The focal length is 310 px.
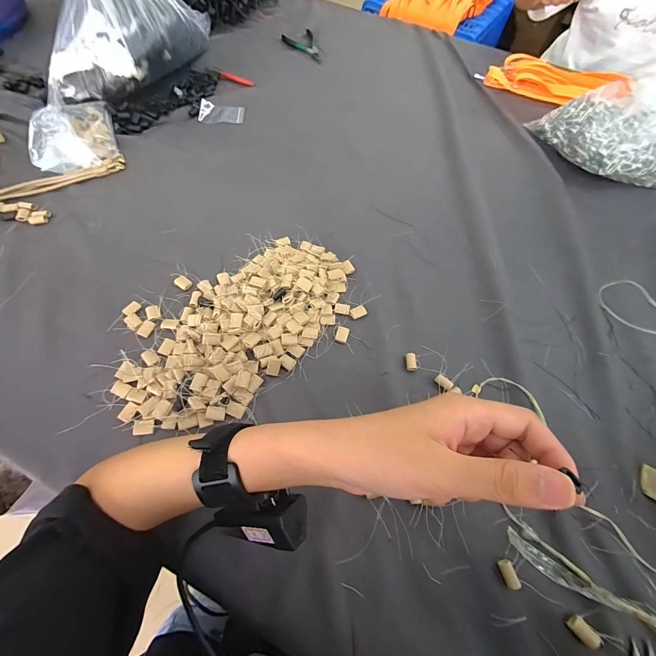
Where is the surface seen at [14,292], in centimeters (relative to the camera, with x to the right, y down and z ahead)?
(-40.8, -4.6, 40.3)

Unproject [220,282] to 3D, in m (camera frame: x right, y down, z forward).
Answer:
(-0.146, -0.062, 0.423)

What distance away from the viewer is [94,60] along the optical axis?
0.545 metres

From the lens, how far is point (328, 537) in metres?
0.295

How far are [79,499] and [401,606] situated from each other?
0.916 ft

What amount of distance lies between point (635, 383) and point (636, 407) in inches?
1.44

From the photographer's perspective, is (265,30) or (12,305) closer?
(12,305)

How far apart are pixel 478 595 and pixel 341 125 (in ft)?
2.407

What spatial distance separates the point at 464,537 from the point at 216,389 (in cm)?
29.5

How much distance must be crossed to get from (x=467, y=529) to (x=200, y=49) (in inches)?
39.13

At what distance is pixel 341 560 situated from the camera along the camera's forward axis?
28.7cm

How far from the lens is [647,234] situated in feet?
1.674

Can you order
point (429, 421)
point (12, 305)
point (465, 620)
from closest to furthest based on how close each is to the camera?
point (429, 421) < point (465, 620) < point (12, 305)

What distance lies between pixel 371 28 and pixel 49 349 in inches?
38.86

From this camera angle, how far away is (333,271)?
0.435 metres

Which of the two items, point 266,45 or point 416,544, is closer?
point 416,544

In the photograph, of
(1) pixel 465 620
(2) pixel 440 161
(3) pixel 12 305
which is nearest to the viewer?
(1) pixel 465 620

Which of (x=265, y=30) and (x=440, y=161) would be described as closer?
(x=440, y=161)

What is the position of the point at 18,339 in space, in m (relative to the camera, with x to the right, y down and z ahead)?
(-0.376, 0.014, 0.377)

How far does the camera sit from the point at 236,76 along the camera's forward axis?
0.682 m

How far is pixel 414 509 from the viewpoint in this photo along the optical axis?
30.9cm

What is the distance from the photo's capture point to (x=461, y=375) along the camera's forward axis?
15.20 inches

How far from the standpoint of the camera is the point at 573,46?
0.861 m
